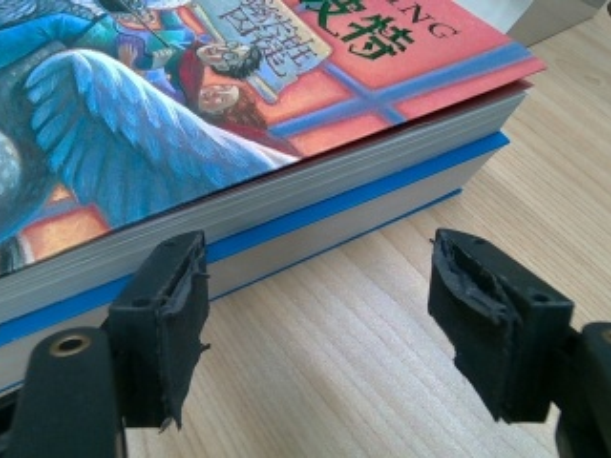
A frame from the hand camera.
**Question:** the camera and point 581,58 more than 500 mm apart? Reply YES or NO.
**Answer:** NO

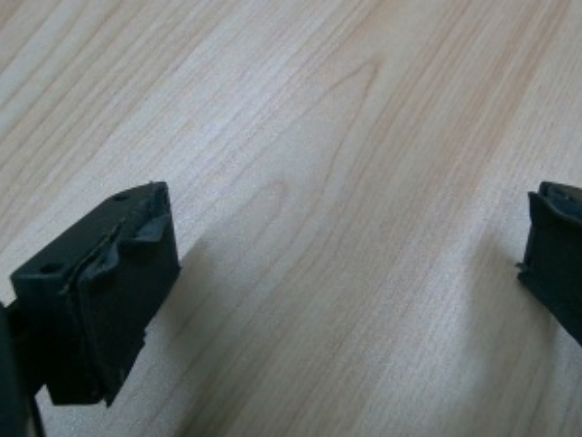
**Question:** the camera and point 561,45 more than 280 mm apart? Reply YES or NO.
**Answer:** NO

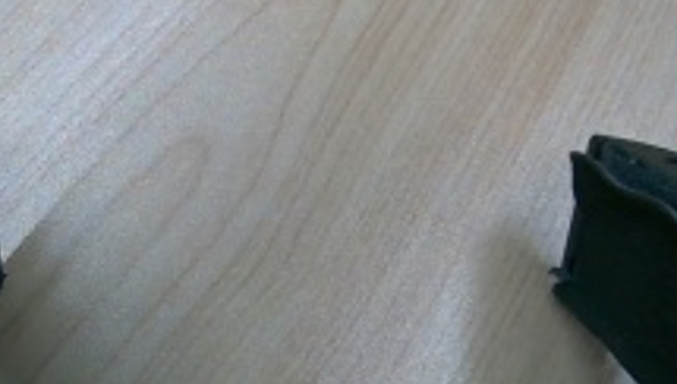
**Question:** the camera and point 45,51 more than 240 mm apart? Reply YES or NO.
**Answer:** NO

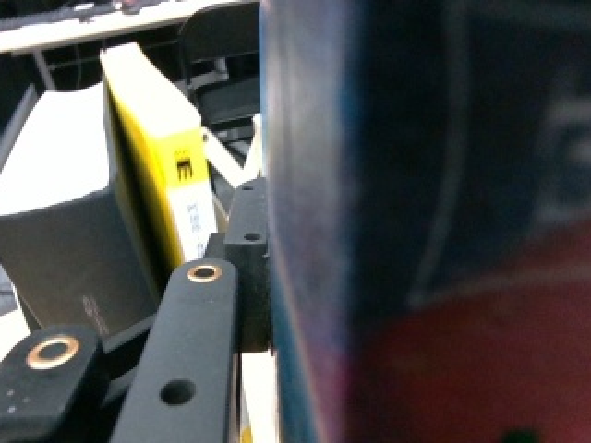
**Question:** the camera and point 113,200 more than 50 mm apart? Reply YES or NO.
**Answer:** YES

